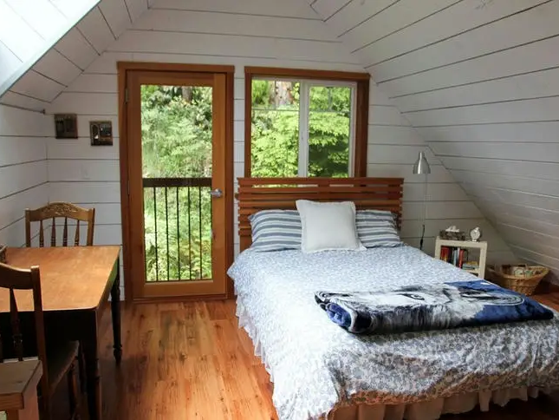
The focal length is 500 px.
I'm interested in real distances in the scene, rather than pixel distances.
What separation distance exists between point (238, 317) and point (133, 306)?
882 mm

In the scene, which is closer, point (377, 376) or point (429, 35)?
point (377, 376)

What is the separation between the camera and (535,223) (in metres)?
3.91

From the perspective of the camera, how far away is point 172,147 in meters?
3.84

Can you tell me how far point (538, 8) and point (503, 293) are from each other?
1.35 m

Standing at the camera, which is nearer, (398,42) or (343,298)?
(343,298)

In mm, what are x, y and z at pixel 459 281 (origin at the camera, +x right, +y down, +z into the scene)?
(1016, 403, 2828)

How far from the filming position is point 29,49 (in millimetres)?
2653

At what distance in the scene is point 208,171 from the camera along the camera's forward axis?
12.9 feet

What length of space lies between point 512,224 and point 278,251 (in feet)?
6.86

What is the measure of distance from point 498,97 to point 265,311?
185 centimetres

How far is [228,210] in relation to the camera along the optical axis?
3.95m

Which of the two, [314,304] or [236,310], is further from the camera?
[236,310]

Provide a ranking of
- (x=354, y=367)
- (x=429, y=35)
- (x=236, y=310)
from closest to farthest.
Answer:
(x=354, y=367) < (x=429, y=35) < (x=236, y=310)

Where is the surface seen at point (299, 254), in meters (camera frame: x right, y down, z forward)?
(0.14, 0.31, 3.44)

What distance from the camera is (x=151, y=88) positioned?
12.3ft

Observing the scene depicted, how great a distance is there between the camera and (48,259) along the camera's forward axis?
2460 millimetres

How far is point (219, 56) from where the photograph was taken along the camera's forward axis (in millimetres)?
3786

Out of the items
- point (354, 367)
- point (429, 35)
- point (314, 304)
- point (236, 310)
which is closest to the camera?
point (354, 367)

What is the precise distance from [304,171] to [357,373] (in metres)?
2.32

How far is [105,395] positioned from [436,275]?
195cm

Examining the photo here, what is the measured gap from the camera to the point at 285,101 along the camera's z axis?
13.3 ft

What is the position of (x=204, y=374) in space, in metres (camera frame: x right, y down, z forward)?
(-0.41, 0.91, 2.79)
